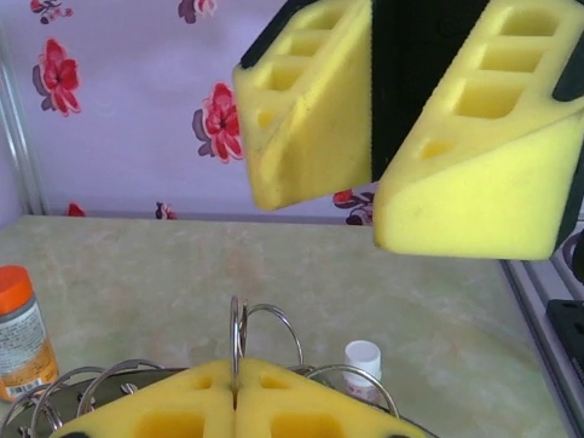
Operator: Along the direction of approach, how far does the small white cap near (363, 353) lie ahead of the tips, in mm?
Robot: 185 mm.
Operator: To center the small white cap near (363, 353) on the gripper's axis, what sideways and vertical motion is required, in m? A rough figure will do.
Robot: Right: 0.09 m / down: 0.19 m.
